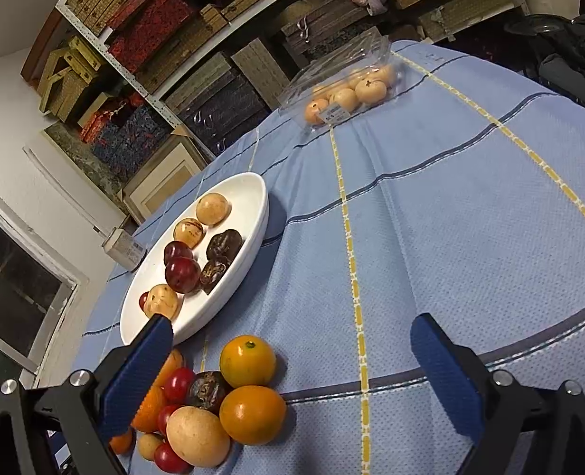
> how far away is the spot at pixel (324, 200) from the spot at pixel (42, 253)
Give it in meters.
1.62 meters.
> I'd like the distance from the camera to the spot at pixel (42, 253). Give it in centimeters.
114 centimeters.
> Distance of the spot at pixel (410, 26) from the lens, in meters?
0.96 meters.
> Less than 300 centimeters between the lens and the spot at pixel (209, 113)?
Yes.
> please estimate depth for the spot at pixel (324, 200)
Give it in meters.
0.28 meters.
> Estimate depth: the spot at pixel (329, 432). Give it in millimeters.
134 millimeters.
